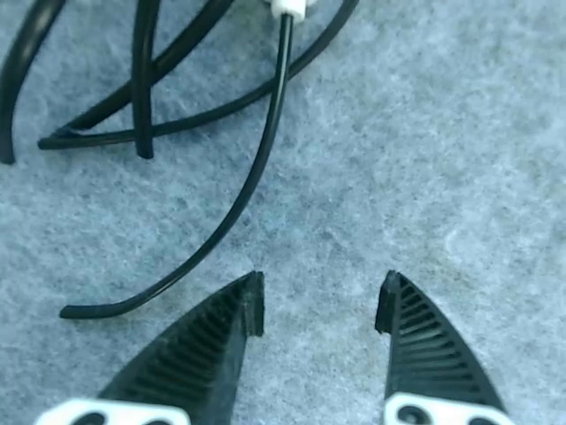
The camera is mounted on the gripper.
In this picture, how far from the camera is pixel <178, 316>? Report lengths in cm.
13.8 centimetres.
Which is the more distant of pixel <344, 129> and pixel <142, 406>?
Pixel <344, 129>.
Tell me the distance from the viewpoint to pixel <31, 397>. Report lengths in cm.
13.7 centimetres.
